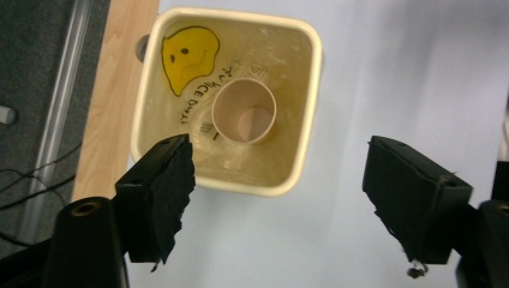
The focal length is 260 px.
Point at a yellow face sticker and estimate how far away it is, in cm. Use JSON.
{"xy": [186, 57], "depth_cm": 27.7}
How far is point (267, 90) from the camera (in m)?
0.288
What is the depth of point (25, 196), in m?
1.102
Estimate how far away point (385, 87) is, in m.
0.354
